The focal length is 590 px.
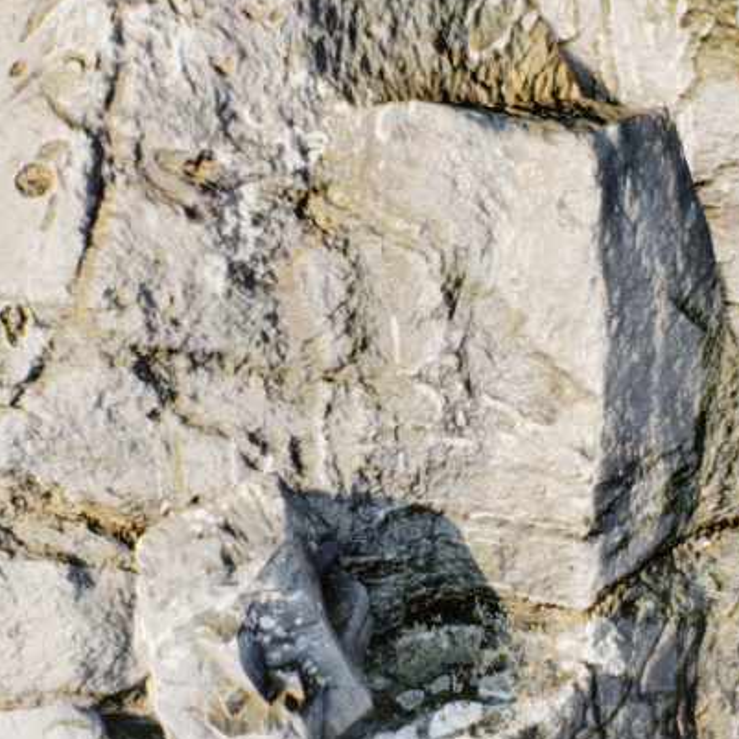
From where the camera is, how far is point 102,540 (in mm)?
7188

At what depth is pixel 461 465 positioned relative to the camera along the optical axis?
6.68 meters

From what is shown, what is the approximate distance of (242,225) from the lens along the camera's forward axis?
20.0 ft

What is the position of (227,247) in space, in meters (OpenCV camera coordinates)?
(-1.46, -1.27, 6.14)

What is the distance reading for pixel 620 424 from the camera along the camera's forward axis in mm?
6210

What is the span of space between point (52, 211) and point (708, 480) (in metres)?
8.03

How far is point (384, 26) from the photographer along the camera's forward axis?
5634 mm

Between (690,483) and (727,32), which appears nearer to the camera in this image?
(727,32)

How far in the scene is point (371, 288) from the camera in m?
6.22

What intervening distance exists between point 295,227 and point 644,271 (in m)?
3.51

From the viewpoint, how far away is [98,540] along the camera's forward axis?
7.19 m

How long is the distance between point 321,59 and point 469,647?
22.9ft

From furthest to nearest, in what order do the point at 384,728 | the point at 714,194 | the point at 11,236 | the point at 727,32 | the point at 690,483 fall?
1. the point at 384,728
2. the point at 690,483
3. the point at 11,236
4. the point at 714,194
5. the point at 727,32

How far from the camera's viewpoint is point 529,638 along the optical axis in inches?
288

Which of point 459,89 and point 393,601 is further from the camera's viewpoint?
point 393,601

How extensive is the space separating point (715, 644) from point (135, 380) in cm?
843

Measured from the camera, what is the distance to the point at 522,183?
544 centimetres

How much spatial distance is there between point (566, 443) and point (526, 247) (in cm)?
210

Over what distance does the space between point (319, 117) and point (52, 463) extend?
188 inches

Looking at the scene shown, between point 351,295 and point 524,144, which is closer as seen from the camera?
point 524,144

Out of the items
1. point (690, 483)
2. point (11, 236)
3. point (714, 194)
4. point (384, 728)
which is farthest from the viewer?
point (384, 728)

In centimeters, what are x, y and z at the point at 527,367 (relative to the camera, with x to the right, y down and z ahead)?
(164, -3, 603)

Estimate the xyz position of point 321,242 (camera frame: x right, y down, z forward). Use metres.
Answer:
(-0.49, -1.34, 6.15)
